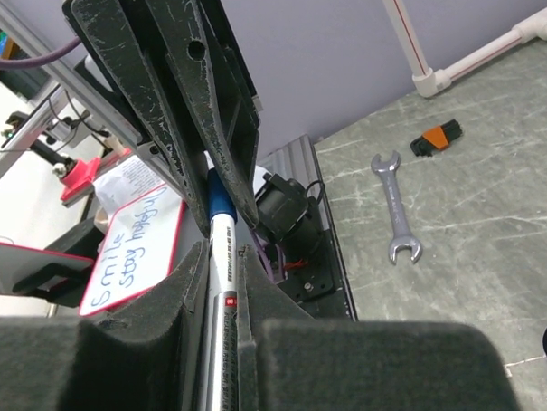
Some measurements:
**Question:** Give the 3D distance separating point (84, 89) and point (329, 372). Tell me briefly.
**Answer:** approx 778 mm

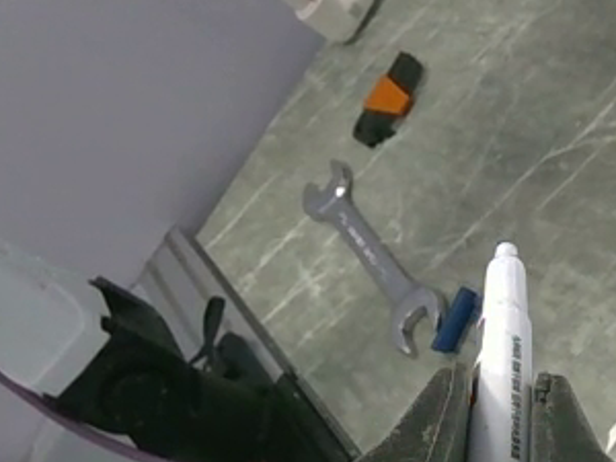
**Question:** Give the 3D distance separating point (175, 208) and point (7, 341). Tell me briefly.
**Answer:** approx 366 mm

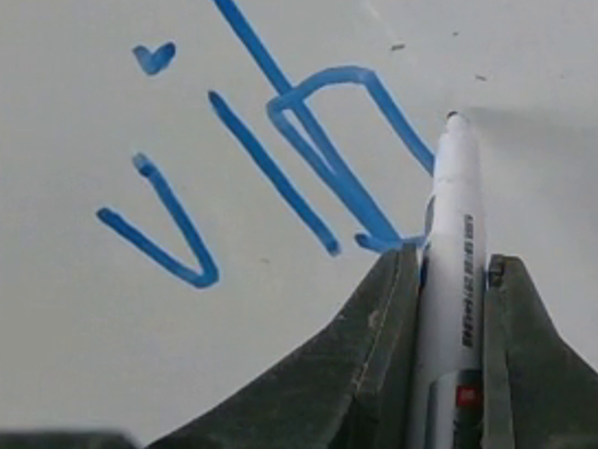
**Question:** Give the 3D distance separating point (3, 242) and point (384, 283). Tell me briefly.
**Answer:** approx 104 mm

